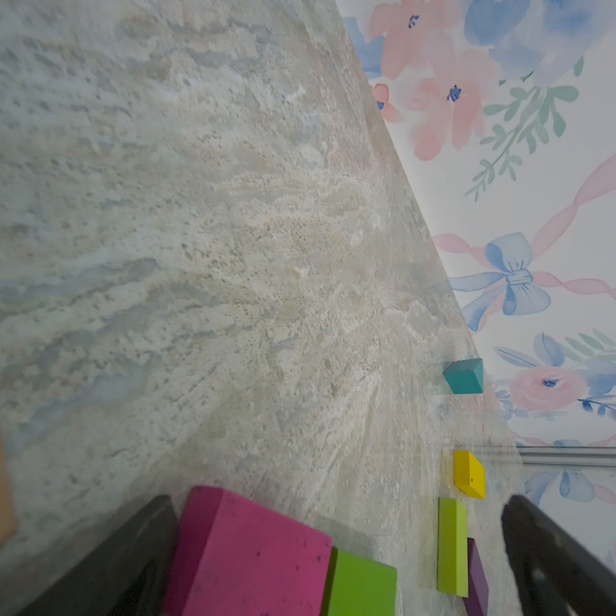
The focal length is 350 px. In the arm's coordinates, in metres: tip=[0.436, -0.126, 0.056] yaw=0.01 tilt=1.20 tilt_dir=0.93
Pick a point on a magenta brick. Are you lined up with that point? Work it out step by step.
Magenta brick: at (250, 554)
Where the gripper would land if lowered straight down: (264, 501)
Offset right in the image ≈ -0.005 m
Offset up in the image ≈ -0.013 m
Image right, in the arm's axes = (cos(yaw), sin(yaw)) = (cos(0.01), sin(0.01)) = (1.000, 0.010)
Image up, in the arm's axes = (-sin(yaw), cos(yaw)) = (-0.010, 1.000)
Move = offset right * image right + offset up * image up = -0.005 * (1.000, 0.010) + (-0.013) * (-0.010, 1.000) = (-0.005, -0.013) m
Target = tip + move = (0.436, -0.126) + (-0.005, -0.013) = (0.431, -0.139) m
Distance to move = sqrt((-0.005)^2 + (-0.013)^2) = 0.014 m
Lined up (within 0.02 m)? 0.014 < 0.02, so yes
